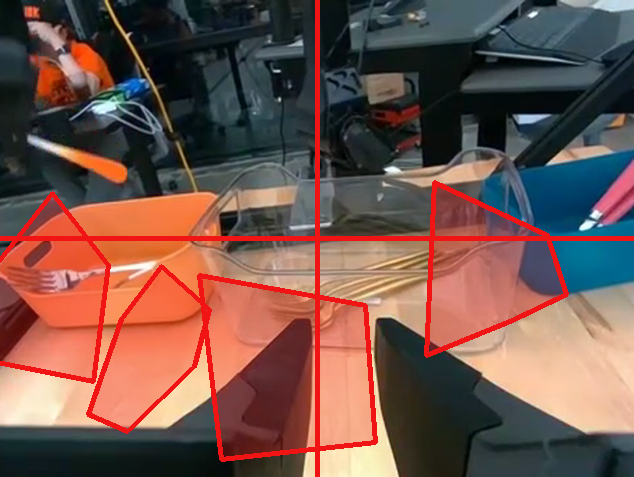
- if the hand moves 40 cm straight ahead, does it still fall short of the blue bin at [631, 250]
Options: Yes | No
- No
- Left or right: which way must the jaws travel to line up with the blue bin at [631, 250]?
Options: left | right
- right
